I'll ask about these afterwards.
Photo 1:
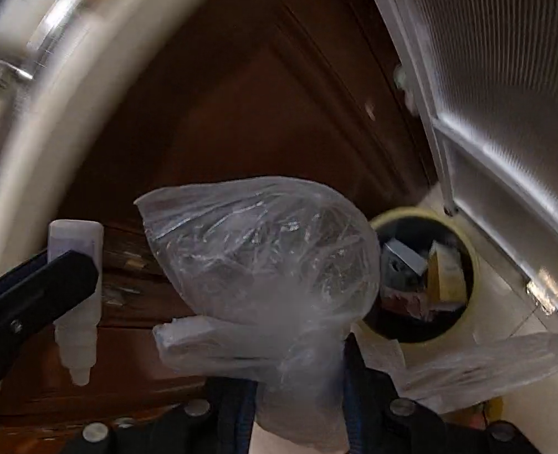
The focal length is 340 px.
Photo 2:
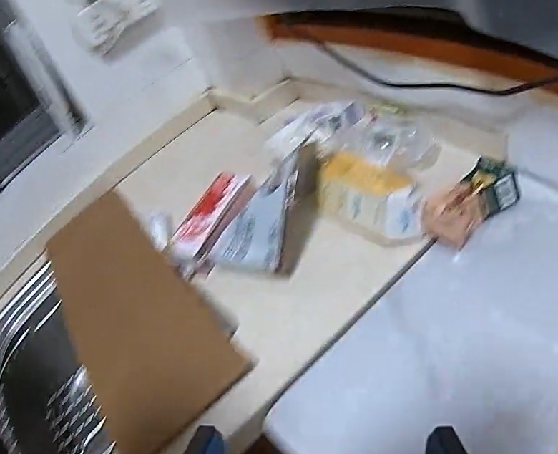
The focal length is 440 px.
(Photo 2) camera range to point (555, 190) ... 42.0 cm.
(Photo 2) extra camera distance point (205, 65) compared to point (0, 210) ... 11.4 cm.
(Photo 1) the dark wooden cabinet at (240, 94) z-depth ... 29.1 cm.
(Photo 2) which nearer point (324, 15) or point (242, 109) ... Point (324, 15).
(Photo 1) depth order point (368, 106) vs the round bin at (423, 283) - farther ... The round bin at (423, 283).
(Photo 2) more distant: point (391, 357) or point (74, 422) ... Point (74, 422).
